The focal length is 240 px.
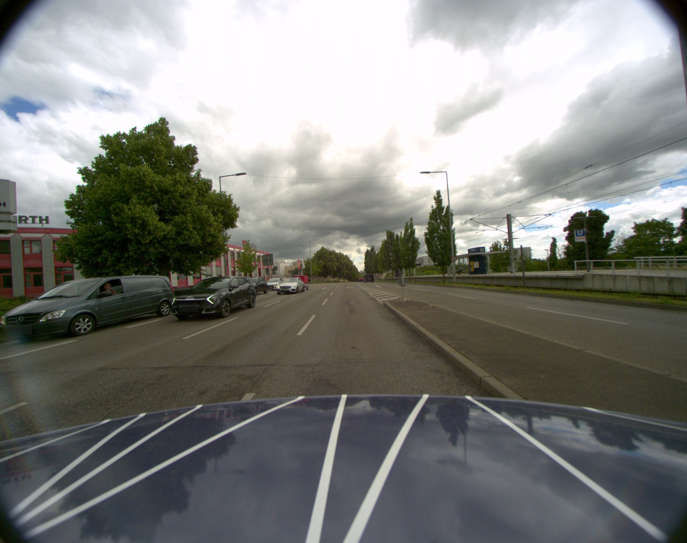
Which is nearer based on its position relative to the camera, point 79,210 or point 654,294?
point 654,294

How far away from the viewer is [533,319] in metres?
7.72

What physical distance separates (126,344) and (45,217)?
33479mm

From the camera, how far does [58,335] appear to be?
6797mm

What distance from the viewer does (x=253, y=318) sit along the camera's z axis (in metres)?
9.76

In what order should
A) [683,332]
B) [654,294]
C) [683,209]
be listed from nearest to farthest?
[683,332]
[654,294]
[683,209]

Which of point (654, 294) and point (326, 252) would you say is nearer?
point (654, 294)

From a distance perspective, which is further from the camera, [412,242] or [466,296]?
[412,242]

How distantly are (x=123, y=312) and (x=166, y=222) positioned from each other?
1058 centimetres

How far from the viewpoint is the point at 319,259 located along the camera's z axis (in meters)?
77.0

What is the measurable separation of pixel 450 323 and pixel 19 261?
131 feet

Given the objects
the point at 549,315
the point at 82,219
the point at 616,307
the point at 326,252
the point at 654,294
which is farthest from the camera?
the point at 326,252

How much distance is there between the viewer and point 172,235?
45.0 feet

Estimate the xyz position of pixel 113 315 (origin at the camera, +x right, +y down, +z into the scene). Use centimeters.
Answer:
(-795, 141, 830)

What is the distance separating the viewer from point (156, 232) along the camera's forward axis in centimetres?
1209

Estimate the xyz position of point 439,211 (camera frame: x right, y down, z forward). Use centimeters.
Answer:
(1038, -684, 2655)

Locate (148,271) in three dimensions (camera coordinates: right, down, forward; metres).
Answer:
(-12.99, -0.16, 15.99)

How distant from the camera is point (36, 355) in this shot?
229 inches

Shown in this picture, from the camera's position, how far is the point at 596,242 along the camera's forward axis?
39560mm

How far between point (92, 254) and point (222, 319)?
971 cm

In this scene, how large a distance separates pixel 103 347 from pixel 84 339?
7.01 feet

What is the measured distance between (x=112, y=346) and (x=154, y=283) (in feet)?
15.7

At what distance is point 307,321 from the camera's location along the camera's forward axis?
8.62m
